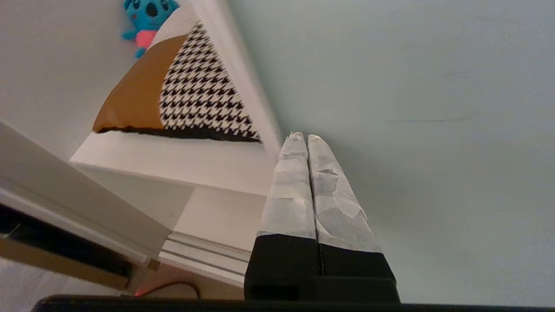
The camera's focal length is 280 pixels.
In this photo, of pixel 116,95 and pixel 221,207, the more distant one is pixel 221,207.
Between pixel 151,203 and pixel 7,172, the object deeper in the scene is pixel 151,203.
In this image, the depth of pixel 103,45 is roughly 0.693 m.
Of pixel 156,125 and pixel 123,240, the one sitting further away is pixel 123,240.
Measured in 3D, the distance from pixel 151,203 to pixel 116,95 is 0.455 m.
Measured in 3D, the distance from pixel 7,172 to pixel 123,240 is 0.376 m.
